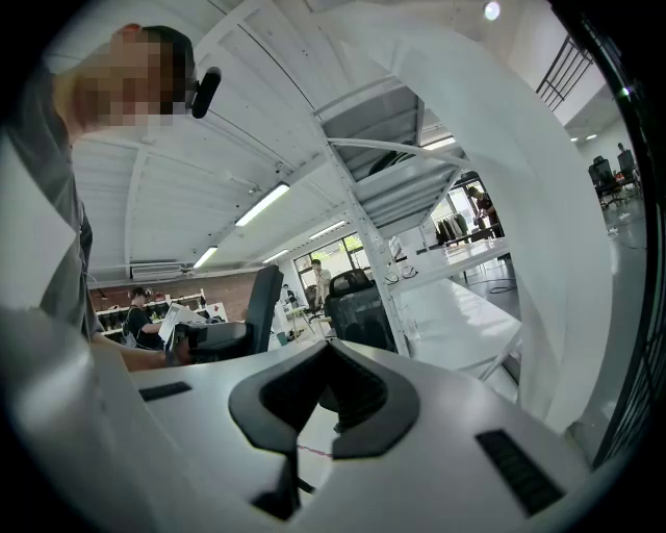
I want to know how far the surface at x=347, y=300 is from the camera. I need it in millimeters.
1226 mm, roughly.
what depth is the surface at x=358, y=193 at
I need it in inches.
The depth is 25.6 in.
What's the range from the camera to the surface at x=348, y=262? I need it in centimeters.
Estimated at 445.0 cm.
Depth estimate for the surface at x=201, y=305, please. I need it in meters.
Close to 3.565 m.
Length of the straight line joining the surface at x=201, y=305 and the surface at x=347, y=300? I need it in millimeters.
Around 4571 mm.
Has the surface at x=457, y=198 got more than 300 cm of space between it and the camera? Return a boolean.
True
